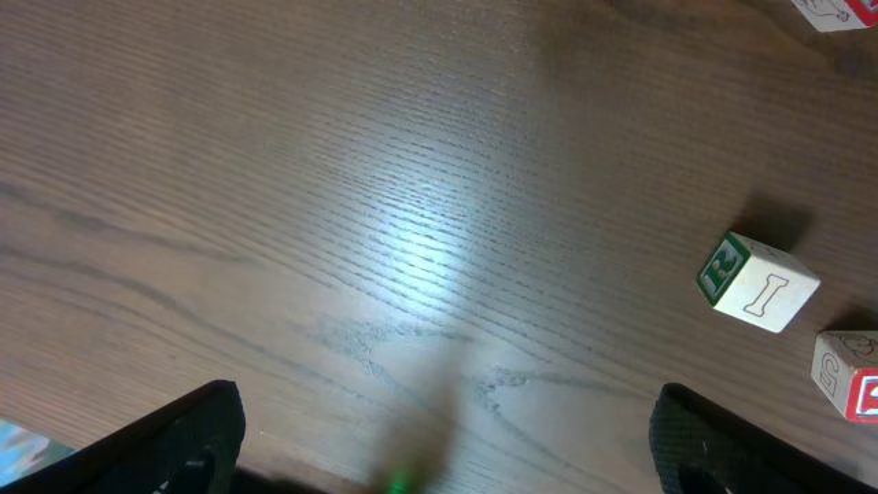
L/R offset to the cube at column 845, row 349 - Right 19.0 cm
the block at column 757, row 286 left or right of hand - Right
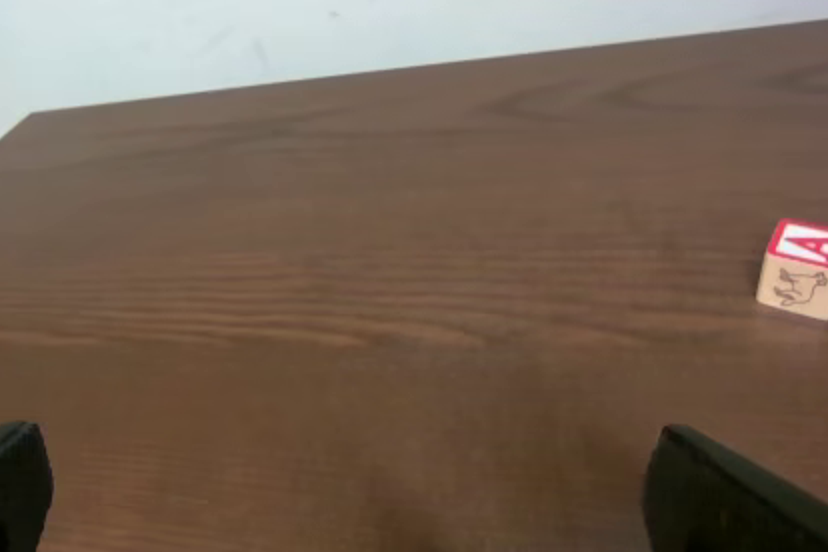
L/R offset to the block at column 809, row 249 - Right 20.8 cm
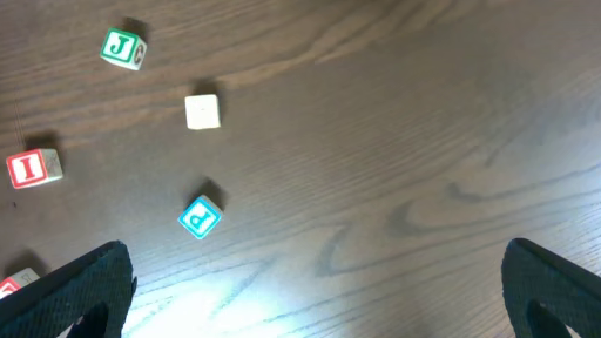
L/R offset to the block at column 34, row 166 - Left 25.8 cm
